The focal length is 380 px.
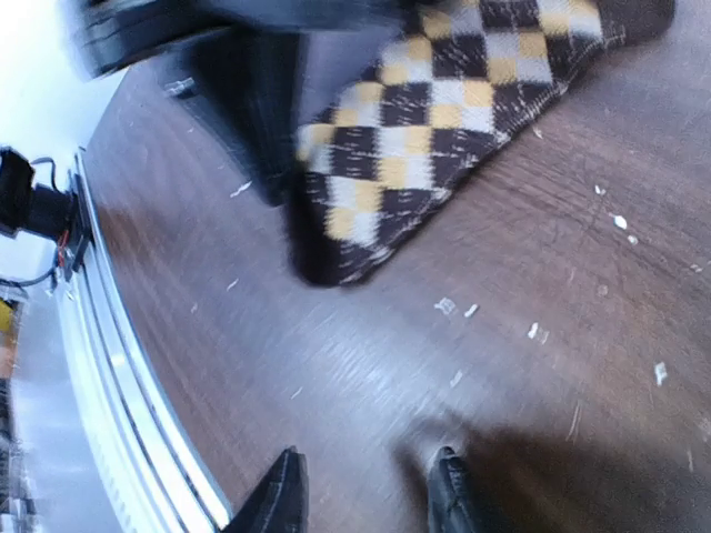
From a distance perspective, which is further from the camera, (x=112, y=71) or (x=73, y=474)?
(x=73, y=474)

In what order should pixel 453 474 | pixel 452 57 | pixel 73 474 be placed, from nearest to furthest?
pixel 453 474, pixel 452 57, pixel 73 474

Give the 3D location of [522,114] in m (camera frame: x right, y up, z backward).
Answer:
(0.056, 0.052, -0.115)

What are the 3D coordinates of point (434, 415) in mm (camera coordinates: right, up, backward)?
(23, -48, -111)

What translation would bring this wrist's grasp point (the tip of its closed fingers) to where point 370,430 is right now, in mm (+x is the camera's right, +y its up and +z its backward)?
(2, -3, -29)

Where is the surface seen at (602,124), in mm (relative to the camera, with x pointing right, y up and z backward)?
(81, 46, -102)

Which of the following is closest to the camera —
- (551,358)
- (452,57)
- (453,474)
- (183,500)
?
(453,474)

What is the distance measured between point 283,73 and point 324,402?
0.118 meters

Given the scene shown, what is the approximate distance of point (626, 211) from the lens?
0.307 feet

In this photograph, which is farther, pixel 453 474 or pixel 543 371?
pixel 543 371

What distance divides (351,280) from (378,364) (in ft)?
0.107

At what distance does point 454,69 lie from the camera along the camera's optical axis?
12.8 centimetres

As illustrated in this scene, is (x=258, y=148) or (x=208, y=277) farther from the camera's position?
(x=208, y=277)

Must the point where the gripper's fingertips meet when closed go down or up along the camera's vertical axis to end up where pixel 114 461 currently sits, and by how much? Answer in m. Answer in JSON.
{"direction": "down", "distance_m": 0.088}

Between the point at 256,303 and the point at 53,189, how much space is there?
38.2cm

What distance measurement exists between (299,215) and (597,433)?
13.4cm

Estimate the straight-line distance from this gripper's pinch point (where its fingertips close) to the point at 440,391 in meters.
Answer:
0.034

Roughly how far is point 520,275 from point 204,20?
121 millimetres

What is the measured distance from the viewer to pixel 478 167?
123 millimetres

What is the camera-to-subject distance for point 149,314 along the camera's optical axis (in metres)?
0.217

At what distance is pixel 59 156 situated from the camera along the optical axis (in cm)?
48.2

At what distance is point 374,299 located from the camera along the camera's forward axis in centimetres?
13.3

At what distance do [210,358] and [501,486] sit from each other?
14.3 cm

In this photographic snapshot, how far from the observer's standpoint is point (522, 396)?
0.324 ft

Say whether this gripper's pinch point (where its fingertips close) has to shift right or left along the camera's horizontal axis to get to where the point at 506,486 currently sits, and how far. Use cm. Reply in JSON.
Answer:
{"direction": "right", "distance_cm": 4.2}

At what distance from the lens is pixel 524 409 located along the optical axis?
0.320ft

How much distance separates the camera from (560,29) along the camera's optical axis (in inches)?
4.24
